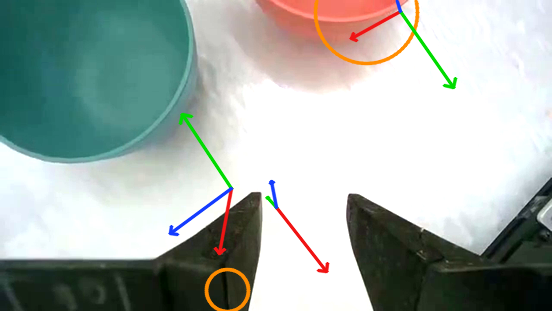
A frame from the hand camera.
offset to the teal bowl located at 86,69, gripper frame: Left 18.5 centimeters, then up 4.2 centimeters, then forward 16.5 centimeters.
